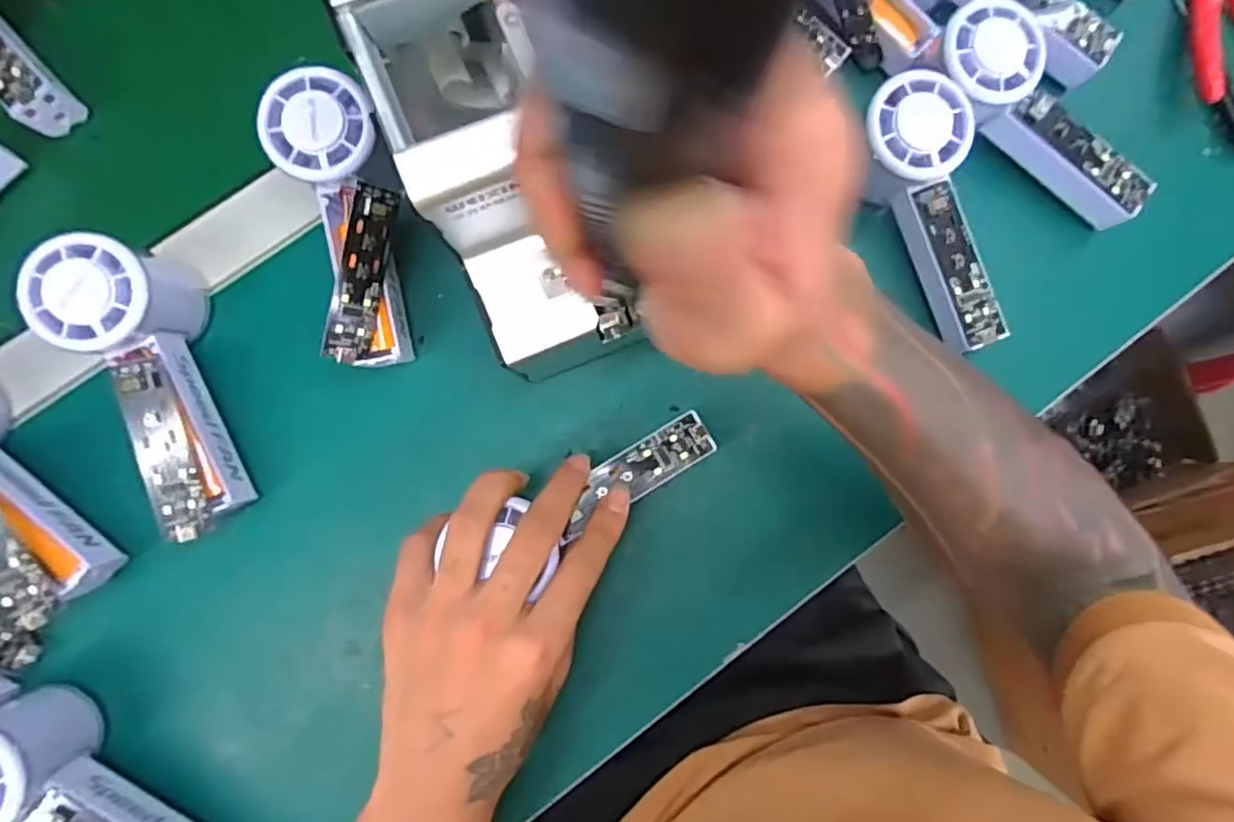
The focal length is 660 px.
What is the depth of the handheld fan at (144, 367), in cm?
33.9
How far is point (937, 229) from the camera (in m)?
0.333
